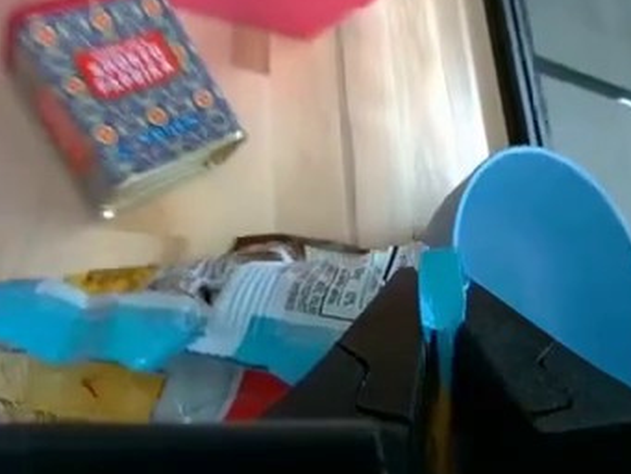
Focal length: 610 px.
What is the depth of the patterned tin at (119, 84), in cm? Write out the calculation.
Actual size ≈ 7.0 cm
Edges: (44, 129), (191, 43)
Size in the image = √((191 - 44)² + (129 - 43)²) = 170 px
Distance = focal length × actual size / size in the image = 610 × 7.0 / 170 = 25.1 cm
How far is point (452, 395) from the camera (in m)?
0.084
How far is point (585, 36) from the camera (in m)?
2.244
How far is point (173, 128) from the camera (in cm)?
24.5
